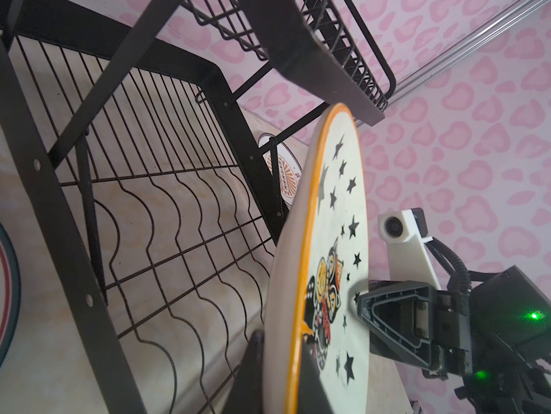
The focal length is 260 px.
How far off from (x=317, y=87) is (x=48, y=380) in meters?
0.255

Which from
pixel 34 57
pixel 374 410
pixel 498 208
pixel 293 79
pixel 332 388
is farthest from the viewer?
pixel 498 208

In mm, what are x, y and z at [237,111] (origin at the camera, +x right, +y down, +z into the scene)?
(-64, -147, 420)

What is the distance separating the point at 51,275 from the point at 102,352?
8.2cm

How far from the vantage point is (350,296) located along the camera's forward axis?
19.5 centimetres

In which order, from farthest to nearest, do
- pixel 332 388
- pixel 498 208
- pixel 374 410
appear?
pixel 498 208, pixel 374 410, pixel 332 388

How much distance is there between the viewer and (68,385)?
0.193 metres

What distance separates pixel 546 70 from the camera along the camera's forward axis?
0.586m

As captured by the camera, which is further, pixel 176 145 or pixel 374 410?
pixel 374 410

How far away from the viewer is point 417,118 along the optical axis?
2.422 ft

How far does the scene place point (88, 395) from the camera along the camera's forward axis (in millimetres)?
200

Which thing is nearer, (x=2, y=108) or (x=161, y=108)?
(x=2, y=108)

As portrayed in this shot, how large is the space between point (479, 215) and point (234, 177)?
2.039ft

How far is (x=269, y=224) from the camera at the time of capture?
42.6 cm

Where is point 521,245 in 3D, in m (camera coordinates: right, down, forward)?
(0.566, 0.082, 0.600)

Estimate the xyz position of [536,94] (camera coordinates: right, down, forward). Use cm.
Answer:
(60.8, -24.6, 59.5)

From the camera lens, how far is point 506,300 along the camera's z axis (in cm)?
25.5

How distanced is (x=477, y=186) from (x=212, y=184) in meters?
0.662

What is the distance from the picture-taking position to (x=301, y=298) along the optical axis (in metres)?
0.078

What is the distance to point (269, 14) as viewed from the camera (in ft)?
0.303

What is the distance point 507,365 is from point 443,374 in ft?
0.308

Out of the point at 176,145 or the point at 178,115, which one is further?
the point at 178,115
